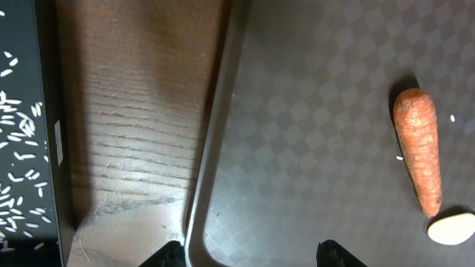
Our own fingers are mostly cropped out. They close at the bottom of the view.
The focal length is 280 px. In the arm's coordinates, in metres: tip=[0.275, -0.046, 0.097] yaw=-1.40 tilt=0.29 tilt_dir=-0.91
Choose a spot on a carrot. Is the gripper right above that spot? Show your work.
Carrot: pixel (414, 116)
Going straight down, the gripper lands at: (209, 159)
Error right in the image ~ 0.139 m
Error up in the image ~ 0.028 m
Image right, in the arm's axes = (cos(yaw), sin(yaw)) = (cos(-1.40), sin(-1.40)) = (0.170, -0.985)
Image up, in the arm's axes = (-sin(yaw), cos(yaw)) = (0.985, 0.170)
Move = error right * image right + error up * image up = 0.139 * (0.170, -0.985) + 0.028 * (0.985, 0.170) = (0.051, -0.132) m
Goal = tip + move = (0.275, -0.046) + (0.051, -0.132) = (0.326, -0.178) m
Length of the move = sqrt(0.051**2 + (-0.132)**2) = 0.142 m
Lined up (within 0.02 m)? 0.142 >= 0.02, so no
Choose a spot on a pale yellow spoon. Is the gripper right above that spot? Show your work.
Pale yellow spoon: pixel (451, 230)
Going straight down, the gripper lands at: (209, 159)
Error right in the image ~ 0.227 m
Error up in the image ~ -0.088 m
Image right, in the arm's axes = (cos(yaw), sin(yaw)) = (cos(-1.40), sin(-1.40)) = (0.170, -0.985)
Image up, in the arm's axes = (-sin(yaw), cos(yaw)) = (0.985, 0.170)
Move = error right * image right + error up * image up = 0.227 * (0.170, -0.985) + (-0.088) * (0.985, 0.170) = (-0.048, -0.239) m
Goal = tip + move = (0.275, -0.046) + (-0.048, -0.239) = (0.227, -0.285) m
Length of the move = sqrt((-0.048)**2 + (-0.239)**2) = 0.244 m
Lined up (within 0.02 m)? 0.244 >= 0.02, so no
